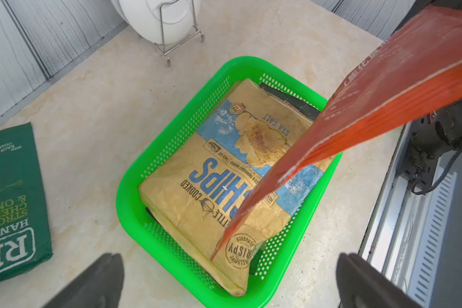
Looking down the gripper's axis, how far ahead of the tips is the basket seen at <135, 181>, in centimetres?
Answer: around 22.0 centimetres
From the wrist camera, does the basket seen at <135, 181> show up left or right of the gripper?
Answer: left
